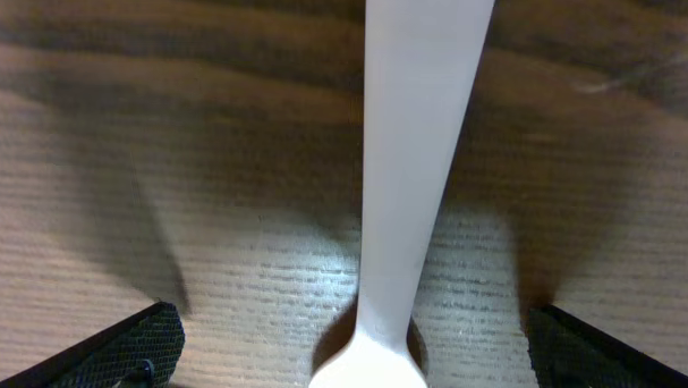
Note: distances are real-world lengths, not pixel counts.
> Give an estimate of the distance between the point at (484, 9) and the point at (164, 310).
10.1 centimetres
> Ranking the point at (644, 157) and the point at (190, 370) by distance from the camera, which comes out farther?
the point at (190, 370)
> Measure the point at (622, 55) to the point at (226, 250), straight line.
9.6 centimetres
